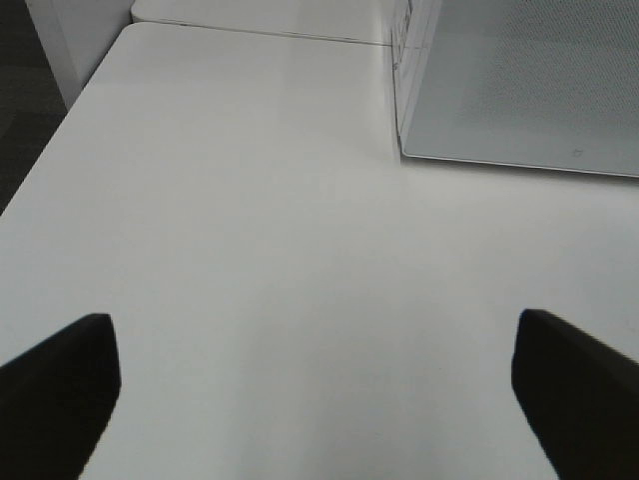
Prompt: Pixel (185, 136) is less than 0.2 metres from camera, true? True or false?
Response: False.

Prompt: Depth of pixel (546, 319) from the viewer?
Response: From where the picture was taken, pixel (546, 319) is about 0.111 metres away.

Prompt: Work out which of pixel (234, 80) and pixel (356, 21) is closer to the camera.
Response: For pixel (234, 80) versus pixel (356, 21), closer to the camera is pixel (234, 80).

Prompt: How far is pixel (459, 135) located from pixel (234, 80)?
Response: A straight line from pixel (459, 135) to pixel (234, 80) would be 0.268 metres long.

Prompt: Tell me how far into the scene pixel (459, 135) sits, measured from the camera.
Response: Looking through the camera, pixel (459, 135) is about 0.462 metres away.

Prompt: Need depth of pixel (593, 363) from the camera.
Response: In camera coordinates, pixel (593, 363) has a depth of 0.093 metres.

